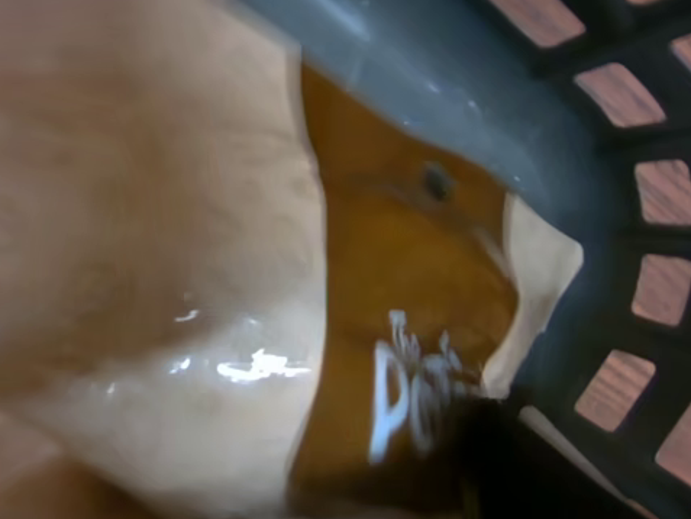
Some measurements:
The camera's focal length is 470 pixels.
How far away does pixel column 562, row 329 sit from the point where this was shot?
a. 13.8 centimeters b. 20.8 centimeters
a
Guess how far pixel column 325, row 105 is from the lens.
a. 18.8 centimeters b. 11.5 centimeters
b
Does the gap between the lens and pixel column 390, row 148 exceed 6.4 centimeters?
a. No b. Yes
b
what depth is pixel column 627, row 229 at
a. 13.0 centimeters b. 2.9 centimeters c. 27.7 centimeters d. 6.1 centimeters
a
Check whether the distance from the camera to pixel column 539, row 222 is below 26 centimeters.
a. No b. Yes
b
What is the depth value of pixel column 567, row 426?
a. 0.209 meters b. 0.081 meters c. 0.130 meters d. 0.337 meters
c
